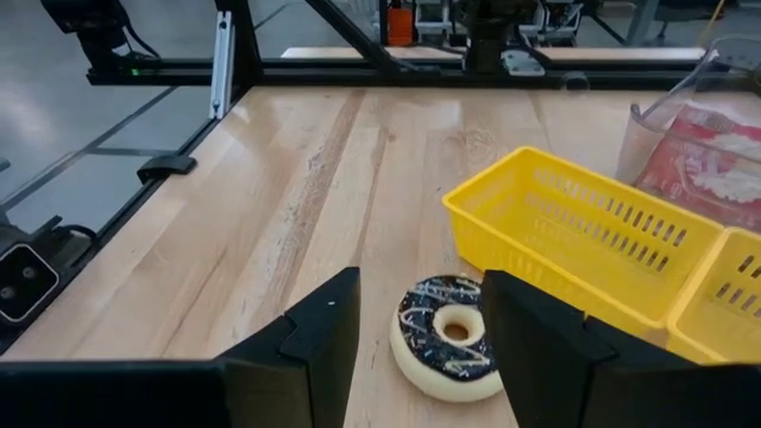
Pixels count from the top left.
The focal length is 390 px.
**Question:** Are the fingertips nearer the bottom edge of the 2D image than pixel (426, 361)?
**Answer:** no

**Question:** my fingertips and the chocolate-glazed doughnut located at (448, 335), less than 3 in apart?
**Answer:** no

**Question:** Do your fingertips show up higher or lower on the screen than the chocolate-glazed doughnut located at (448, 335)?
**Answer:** higher

